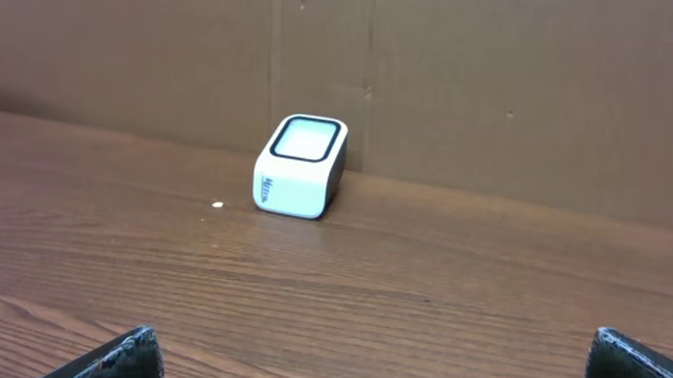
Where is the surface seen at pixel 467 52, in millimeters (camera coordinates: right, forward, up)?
(169, 557, 176)

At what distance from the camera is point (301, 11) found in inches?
23.83

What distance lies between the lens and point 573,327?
37.2 cm

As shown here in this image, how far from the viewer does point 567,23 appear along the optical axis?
0.507 meters

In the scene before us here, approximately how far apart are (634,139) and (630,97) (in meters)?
0.055

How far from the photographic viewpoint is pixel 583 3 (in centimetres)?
49.4

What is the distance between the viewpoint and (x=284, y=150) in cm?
53.8

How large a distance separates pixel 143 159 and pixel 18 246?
0.788 ft

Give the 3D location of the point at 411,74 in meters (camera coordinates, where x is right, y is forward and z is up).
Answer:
(0.102, 0.590, 0.155)

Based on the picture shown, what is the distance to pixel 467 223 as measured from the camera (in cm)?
53.5

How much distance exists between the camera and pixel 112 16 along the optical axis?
704 mm

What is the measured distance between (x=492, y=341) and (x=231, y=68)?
1.720ft

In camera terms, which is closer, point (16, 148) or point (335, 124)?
point (335, 124)

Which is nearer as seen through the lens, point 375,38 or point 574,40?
point 574,40

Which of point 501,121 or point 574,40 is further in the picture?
point 501,121

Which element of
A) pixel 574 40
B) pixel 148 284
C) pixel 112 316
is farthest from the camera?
pixel 574 40

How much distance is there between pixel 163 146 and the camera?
720 millimetres

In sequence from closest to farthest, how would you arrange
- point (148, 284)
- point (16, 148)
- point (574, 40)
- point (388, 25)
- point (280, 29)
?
point (148, 284) → point (574, 40) → point (388, 25) → point (280, 29) → point (16, 148)

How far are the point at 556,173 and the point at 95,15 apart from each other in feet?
2.395

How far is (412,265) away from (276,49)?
37.3 cm

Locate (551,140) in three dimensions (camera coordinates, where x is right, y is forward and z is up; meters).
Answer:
(0.286, 0.564, 0.064)

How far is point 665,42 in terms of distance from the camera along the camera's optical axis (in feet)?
1.578

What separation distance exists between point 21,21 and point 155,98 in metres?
0.262
